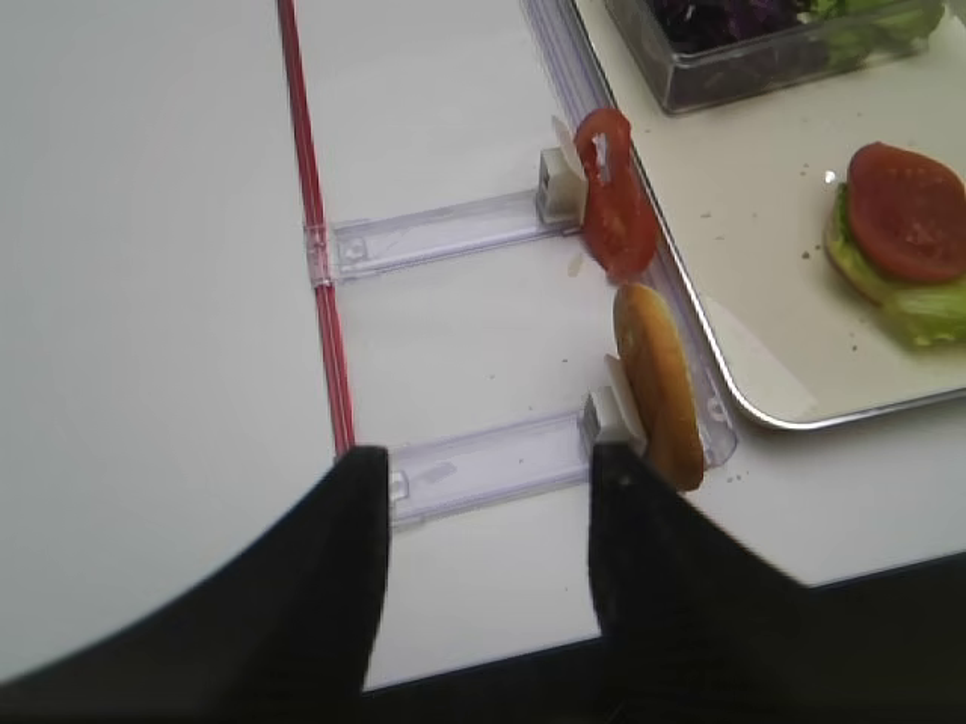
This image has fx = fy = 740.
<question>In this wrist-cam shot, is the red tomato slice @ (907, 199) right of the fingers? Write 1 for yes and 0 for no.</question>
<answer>1</answer>
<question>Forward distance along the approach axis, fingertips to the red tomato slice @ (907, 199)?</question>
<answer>266 millimeters</answer>
